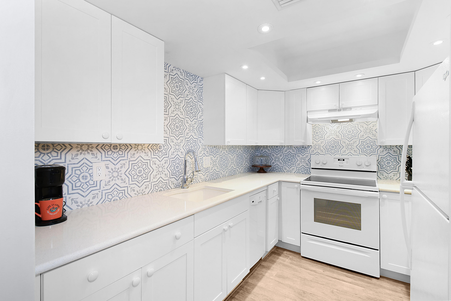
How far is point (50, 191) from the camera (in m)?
1.085
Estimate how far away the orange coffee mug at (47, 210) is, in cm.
108.8
